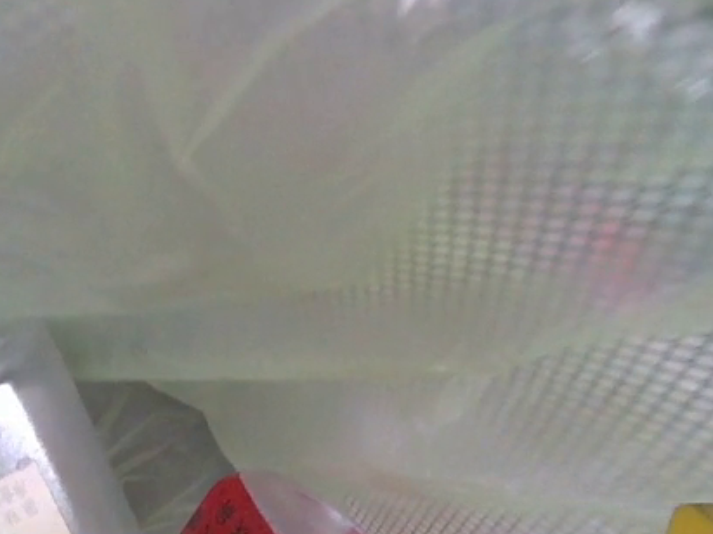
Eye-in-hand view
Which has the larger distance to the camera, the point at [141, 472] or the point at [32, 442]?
the point at [141, 472]
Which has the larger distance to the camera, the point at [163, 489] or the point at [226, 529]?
the point at [163, 489]
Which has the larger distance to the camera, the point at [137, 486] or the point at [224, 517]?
the point at [137, 486]
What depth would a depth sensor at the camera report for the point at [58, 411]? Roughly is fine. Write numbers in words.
twenty centimetres
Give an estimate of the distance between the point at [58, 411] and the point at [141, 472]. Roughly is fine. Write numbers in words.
nine centimetres
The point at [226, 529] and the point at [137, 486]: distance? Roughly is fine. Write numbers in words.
twelve centimetres
